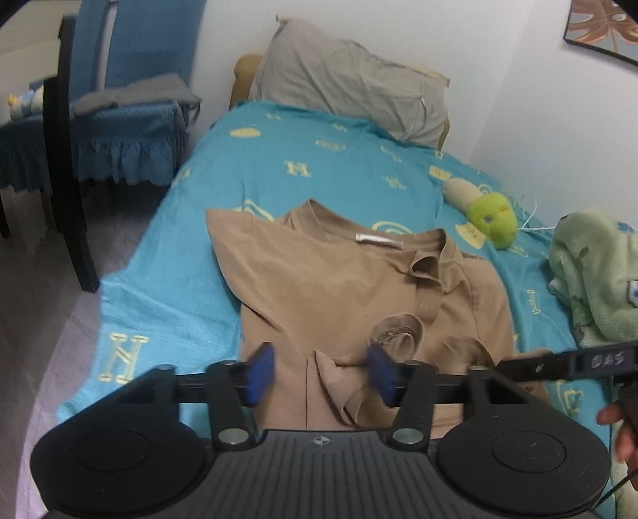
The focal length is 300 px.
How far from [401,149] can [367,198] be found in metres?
0.476

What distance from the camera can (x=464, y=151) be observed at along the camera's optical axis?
1.177 meters

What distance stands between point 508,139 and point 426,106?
42.8cm

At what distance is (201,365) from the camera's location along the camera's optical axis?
0.645 ft

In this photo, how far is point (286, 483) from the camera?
0.046 meters

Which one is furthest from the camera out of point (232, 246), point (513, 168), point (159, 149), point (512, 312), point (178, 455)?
point (513, 168)

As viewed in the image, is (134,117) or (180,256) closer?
(180,256)

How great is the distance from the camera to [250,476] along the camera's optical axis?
1.85 inches

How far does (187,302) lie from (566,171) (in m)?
1.191

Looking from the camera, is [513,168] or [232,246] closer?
[232,246]

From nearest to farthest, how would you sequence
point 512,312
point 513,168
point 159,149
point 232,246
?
point 232,246, point 512,312, point 159,149, point 513,168

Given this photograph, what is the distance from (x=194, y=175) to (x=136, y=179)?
51.7 centimetres

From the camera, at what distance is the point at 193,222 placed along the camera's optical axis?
33.0 cm

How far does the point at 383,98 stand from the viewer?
0.876m

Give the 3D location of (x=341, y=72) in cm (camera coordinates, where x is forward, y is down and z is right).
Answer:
(82.6, -69.2, 6.6)

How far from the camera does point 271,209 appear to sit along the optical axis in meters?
0.379

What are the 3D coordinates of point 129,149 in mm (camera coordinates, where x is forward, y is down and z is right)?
(697, -391, -580)

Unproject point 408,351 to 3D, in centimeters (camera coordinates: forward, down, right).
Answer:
(19.8, 5.0, 6.0)

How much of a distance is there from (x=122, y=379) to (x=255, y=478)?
0.192 metres

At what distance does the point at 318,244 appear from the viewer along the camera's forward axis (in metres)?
0.288

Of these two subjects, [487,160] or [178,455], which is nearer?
[178,455]

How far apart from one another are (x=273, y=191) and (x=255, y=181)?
0.122 ft

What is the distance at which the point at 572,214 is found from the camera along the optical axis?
16.65 inches
